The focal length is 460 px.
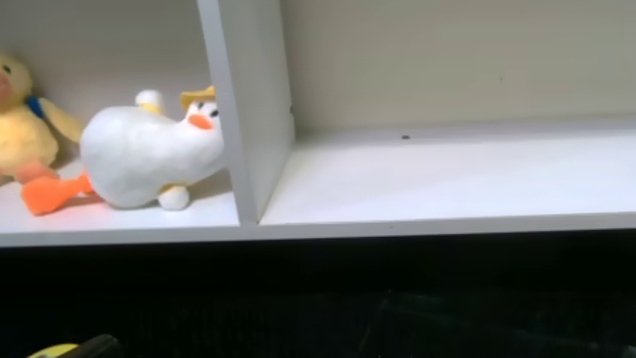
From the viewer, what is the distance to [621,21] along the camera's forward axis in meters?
0.432

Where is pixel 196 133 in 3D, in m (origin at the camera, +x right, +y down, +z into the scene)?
(-0.087, -0.033, 0.341)

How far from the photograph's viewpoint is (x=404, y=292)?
369 mm

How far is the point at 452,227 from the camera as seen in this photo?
30.6cm

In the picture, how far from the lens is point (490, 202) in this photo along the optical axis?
0.320 m

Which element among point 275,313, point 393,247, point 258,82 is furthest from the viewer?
point 393,247

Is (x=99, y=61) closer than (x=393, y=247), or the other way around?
(x=393, y=247)

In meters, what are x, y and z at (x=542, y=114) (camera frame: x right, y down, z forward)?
(0.235, -0.067, 0.473)

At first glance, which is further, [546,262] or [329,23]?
[329,23]

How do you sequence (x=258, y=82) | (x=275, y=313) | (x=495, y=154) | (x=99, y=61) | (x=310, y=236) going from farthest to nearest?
(x=99, y=61) → (x=495, y=154) → (x=275, y=313) → (x=258, y=82) → (x=310, y=236)

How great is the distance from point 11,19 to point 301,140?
29.1 cm

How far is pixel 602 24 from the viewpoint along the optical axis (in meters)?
0.433

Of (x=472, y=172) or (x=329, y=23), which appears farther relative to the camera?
(x=329, y=23)

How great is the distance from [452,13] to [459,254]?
0.744 feet

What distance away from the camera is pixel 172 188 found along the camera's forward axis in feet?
1.158

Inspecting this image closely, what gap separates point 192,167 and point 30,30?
0.248m

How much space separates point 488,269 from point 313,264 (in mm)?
154

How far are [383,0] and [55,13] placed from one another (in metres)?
0.305

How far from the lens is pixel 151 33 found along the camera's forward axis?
0.453m

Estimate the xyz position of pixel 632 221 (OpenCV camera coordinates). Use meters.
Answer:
(0.211, 0.029, 0.294)

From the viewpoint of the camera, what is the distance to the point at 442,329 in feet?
1.078

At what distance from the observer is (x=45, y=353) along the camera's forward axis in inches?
13.58

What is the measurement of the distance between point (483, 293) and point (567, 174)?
115mm
